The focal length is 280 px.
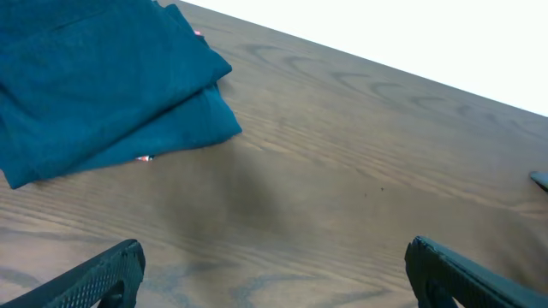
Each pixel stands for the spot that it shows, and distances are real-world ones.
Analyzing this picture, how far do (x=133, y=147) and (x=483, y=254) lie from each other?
1.881 feet

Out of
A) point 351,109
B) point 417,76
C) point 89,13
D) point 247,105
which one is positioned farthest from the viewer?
point 417,76

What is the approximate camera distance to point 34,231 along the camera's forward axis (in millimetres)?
316

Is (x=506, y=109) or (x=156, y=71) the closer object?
(x=156, y=71)

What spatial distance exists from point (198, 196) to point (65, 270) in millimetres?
166

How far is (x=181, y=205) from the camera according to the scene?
376 mm

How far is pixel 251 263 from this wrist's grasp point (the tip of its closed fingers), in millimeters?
287

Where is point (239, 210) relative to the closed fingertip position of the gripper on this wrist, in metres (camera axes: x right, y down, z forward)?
(-0.051, 0.046, 0.298)

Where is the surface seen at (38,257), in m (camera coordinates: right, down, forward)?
(-0.263, 0.113, 0.304)

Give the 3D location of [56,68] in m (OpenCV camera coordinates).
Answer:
(-0.264, -0.104, 0.332)

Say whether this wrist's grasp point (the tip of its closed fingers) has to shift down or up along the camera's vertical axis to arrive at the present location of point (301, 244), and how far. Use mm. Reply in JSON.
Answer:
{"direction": "down", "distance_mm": 93}

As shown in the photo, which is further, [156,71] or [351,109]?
[351,109]

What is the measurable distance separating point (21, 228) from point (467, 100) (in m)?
0.902

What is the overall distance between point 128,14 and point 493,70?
788mm

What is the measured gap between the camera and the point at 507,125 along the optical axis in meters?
0.692

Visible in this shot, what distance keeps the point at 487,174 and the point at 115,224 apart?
0.682 m

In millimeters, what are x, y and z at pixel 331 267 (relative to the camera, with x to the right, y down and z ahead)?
(77, 156, 384)

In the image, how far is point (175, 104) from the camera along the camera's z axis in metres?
0.387

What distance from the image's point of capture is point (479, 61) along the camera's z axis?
25.74 inches

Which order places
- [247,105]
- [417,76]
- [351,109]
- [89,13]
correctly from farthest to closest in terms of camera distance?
[417,76] > [351,109] > [247,105] > [89,13]

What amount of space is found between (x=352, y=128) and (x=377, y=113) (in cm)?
8.8

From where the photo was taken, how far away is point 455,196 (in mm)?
517

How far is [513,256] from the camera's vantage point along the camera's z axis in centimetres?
47.7

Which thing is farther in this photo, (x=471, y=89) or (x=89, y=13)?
(x=471, y=89)

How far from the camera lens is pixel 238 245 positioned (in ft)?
1.206

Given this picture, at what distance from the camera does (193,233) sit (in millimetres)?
360

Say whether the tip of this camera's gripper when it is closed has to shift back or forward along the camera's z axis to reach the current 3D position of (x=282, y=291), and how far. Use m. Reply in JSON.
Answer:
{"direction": "forward", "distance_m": 0.256}
